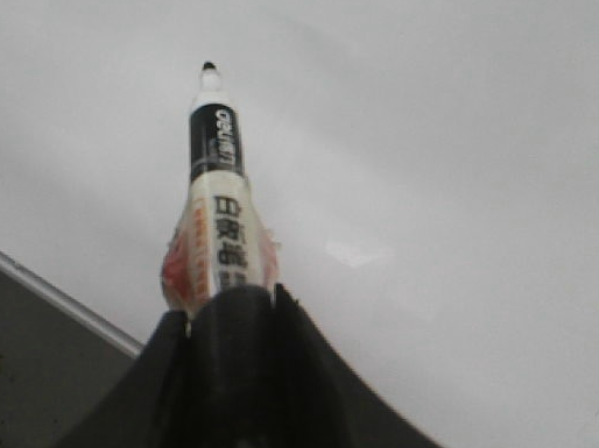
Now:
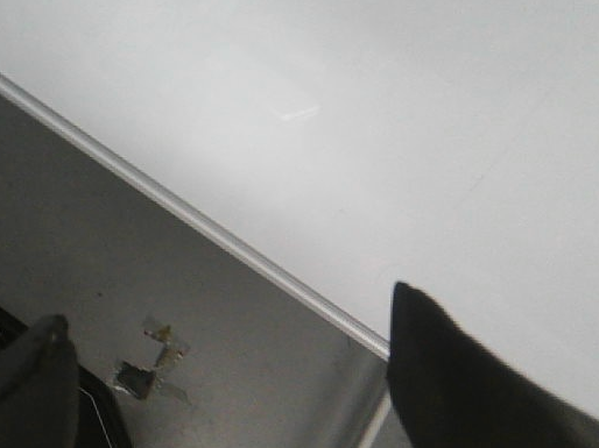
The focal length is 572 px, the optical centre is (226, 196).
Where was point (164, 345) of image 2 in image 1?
out of view
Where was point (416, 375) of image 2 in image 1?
on the gripper
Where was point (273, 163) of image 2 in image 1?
hidden
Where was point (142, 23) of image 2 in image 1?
hidden
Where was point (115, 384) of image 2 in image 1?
out of view
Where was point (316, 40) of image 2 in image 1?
[374, 253]
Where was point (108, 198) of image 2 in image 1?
hidden
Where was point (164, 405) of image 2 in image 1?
out of view
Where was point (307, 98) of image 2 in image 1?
[372, 311]
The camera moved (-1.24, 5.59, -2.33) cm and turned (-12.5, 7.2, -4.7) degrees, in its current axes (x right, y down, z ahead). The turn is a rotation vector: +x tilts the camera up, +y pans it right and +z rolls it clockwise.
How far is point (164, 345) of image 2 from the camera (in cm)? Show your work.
Match in image 1: out of view, so can't triangulate
Depth ≈ 107.5 cm
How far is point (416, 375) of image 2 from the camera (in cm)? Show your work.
Match in image 1: it moves with the camera, so can't triangulate
Depth ≈ 10.1 cm
